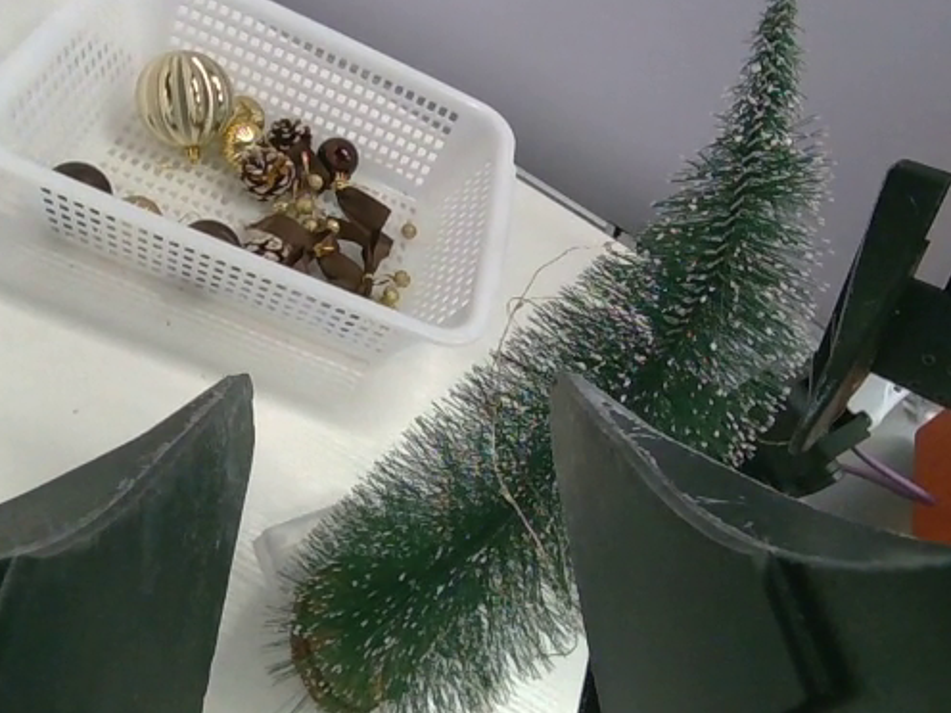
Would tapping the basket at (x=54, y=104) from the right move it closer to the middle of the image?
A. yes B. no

B. no

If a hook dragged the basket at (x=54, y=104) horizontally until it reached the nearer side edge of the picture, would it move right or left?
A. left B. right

A. left

